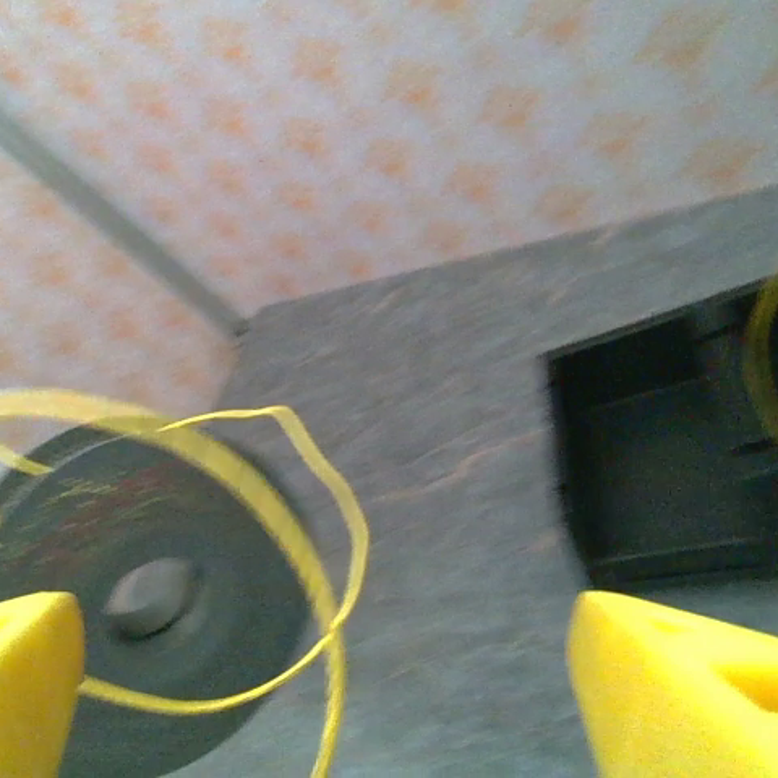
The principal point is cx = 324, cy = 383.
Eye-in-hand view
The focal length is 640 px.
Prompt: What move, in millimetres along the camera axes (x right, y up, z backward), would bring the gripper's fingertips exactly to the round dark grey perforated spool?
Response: (-108, -29, -235)

